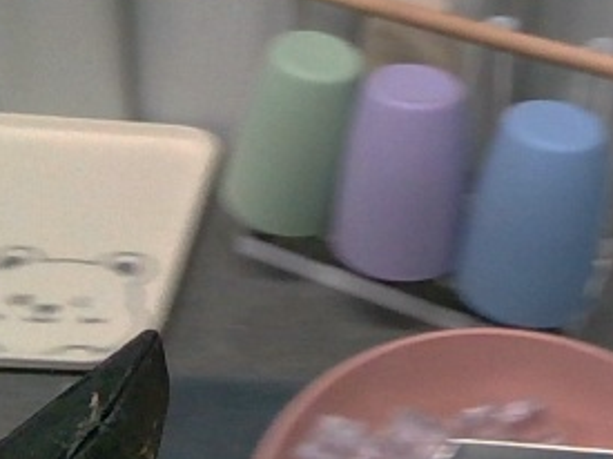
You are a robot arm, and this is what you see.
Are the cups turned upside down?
Yes, they are.
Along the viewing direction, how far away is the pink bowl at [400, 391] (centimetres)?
approximately 39.7 centimetres
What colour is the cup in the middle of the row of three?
The middle cup is purple.
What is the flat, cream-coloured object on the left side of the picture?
It looks like a tray with a cartoon bear face on it.
